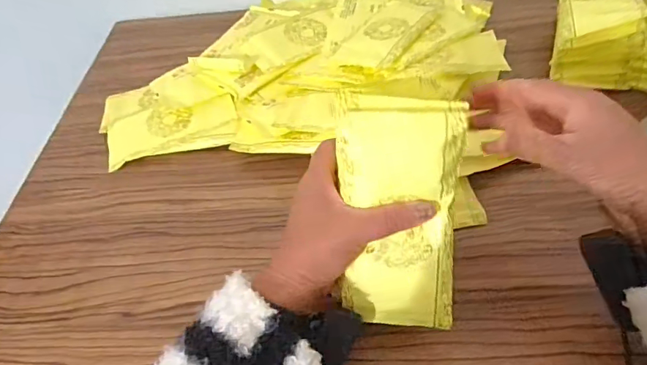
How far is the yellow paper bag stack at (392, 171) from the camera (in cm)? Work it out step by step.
Edges: (399, 96), (383, 324)
Actual size ≈ 17.1 cm
Apparent size = √((399 − 383)² + (324 − 96)²) = 229 px
Focal length ≈ 450 px
Depth = focal length × actual size ÷ apparent size = 450 × 17.1 ÷ 229 = 33.6 cm
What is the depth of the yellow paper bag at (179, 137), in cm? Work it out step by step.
Edges: (107, 146), (236, 114)
Actual size ≈ 17.2 cm
Apparent size = √((236 − 107)² + (146 − 114)²) = 133 px
Depth = focal length × actual size ÷ apparent size = 450 × 17.2 ÷ 133 = 58.2 cm
